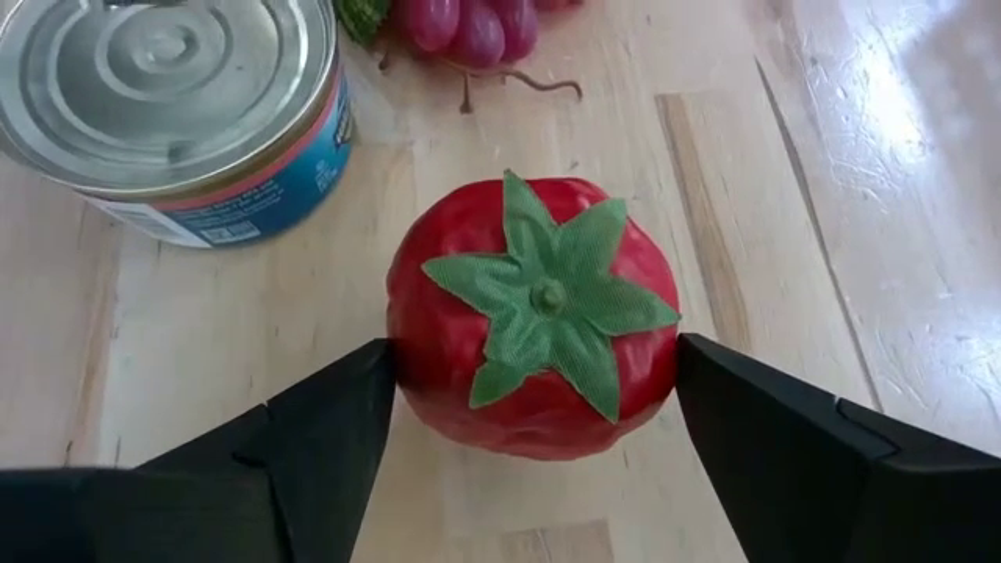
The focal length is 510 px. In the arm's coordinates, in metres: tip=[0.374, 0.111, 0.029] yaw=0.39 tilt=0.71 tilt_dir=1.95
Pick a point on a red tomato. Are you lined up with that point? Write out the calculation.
Red tomato: at (532, 313)
Where the gripper would land if lowered straight down: (547, 363)
Gap right in the picture ≈ -0.004 m
Gap up in the picture ≈ 0.005 m
Picture right, in the arm's axes = (cos(yaw), sin(yaw)) = (cos(0.39), sin(0.39)) = (0.925, 0.380)
Picture up, in the arm's axes = (-sin(yaw), cos(yaw)) = (-0.380, 0.925)
Move = gap right × picture right + gap up × picture up = -0.004 × (0.925, 0.380) + 0.005 × (-0.380, 0.925) = (-0.006, 0.003) m
Goal = tip + move = (0.374, 0.111) + (-0.006, 0.003) = (0.368, 0.114) m
Distance to move = √((-0.006)² + 0.003²) = 0.007 m
Lined up (within 0.02 m)? 0.007 < 0.02, so yes
